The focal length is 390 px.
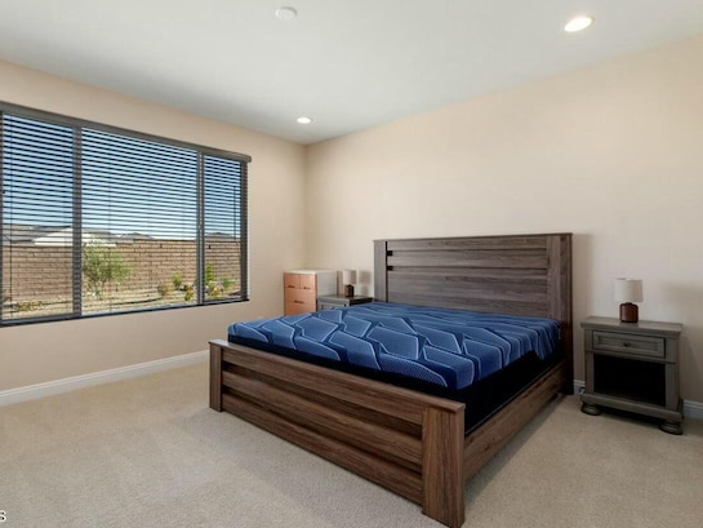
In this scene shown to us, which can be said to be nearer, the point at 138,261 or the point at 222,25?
the point at 222,25

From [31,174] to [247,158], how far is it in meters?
2.13

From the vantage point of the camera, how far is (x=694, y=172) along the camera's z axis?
9.33ft

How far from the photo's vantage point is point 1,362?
281 cm

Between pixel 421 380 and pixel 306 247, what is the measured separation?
12.1 ft

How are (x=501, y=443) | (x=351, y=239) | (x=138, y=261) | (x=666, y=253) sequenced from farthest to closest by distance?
(x=351, y=239), (x=138, y=261), (x=666, y=253), (x=501, y=443)

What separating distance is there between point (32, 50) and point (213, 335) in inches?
114

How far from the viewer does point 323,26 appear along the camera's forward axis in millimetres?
2572

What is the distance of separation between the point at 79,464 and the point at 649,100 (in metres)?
4.41

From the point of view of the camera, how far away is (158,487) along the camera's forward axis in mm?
1851

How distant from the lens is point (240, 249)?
15.0 feet

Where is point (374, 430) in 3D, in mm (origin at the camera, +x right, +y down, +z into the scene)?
(108, 817, 1921)

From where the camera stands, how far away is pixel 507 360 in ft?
7.30

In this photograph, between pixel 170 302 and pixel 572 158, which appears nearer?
pixel 572 158

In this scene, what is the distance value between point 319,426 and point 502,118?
310 cm

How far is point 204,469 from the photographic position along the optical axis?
6.63 ft

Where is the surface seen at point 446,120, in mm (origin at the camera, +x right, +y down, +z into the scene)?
(948, -1442, 3996)

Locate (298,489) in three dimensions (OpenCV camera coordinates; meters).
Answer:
(-0.26, 1.09, 1.87)

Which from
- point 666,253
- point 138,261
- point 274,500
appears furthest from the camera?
point 138,261

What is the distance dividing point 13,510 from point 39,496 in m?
0.11

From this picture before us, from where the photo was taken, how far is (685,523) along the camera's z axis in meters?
1.72

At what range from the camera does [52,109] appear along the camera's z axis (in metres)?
3.06
